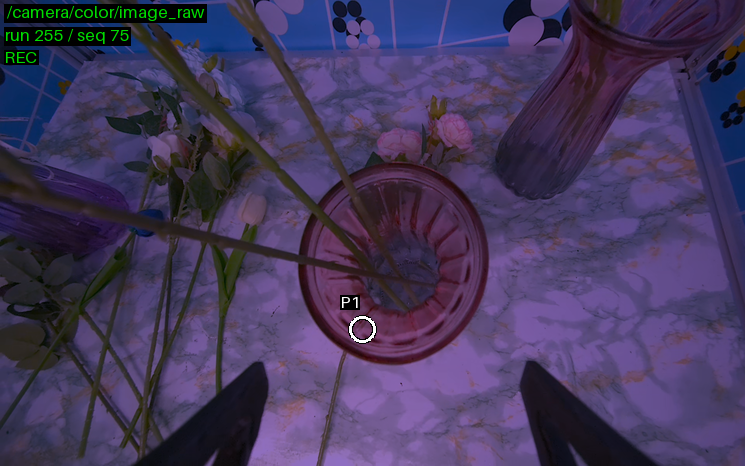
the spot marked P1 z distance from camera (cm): 13.2
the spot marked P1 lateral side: left
